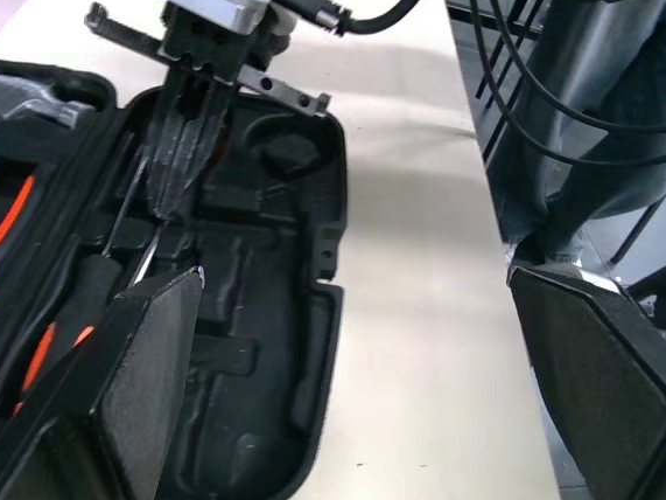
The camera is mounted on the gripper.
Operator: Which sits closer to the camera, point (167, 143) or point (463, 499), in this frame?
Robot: point (463, 499)
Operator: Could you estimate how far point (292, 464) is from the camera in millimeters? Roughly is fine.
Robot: 185
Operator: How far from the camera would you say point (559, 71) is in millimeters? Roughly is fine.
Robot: 804
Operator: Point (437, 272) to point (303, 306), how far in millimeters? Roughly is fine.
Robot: 89
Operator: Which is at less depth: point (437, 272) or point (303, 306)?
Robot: point (303, 306)
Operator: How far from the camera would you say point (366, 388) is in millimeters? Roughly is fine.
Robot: 225
